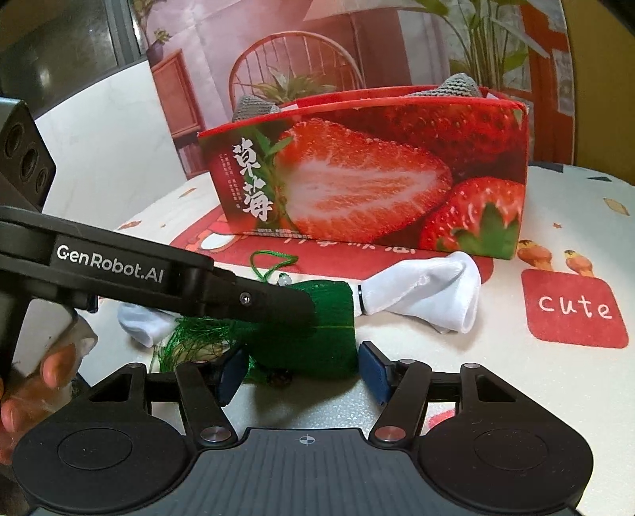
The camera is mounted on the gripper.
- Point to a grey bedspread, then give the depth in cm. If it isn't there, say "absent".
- absent
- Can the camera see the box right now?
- yes
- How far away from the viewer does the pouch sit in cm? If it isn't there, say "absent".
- 13.4 cm
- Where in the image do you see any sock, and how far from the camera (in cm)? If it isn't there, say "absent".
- (x=429, y=293), 17.7 cm
